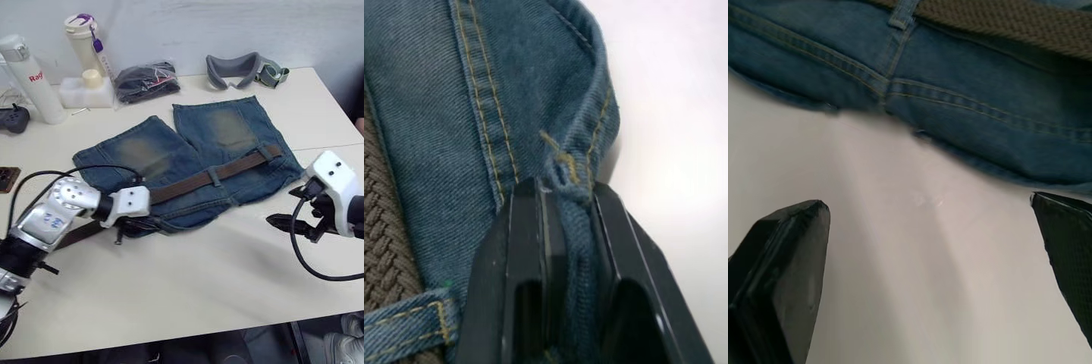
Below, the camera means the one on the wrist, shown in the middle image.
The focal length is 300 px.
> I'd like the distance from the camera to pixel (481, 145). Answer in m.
0.102
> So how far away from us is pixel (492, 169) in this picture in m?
0.098
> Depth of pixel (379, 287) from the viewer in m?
0.083
